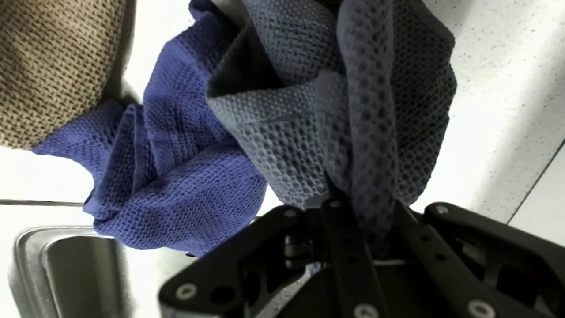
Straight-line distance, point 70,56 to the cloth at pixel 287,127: 17.4 cm.
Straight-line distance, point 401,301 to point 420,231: 2.6 cm.
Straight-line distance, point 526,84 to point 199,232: 34.4 cm.
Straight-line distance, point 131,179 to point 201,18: 14.5 cm.
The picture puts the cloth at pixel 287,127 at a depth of 15.1 cm.
